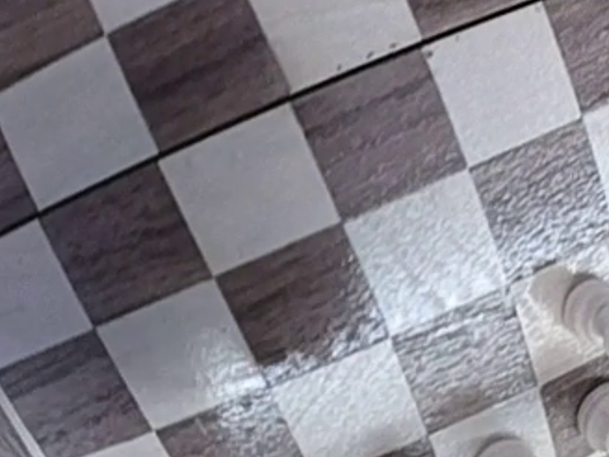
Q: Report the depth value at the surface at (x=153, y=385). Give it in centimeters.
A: ~14.4 centimeters
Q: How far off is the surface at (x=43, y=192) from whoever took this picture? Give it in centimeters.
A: ~13.2 centimeters
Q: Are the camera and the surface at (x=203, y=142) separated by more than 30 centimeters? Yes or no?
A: No
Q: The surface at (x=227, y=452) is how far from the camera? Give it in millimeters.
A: ~149 millimeters
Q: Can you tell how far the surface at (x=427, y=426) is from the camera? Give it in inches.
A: ~6.0 inches
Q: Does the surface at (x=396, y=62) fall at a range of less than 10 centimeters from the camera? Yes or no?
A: No
